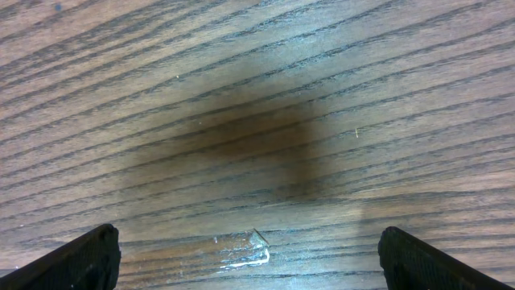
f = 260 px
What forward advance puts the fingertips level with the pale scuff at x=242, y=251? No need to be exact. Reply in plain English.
The fingertips would draw level with the pale scuff at x=242, y=251 after a forward move of 0.02 m.
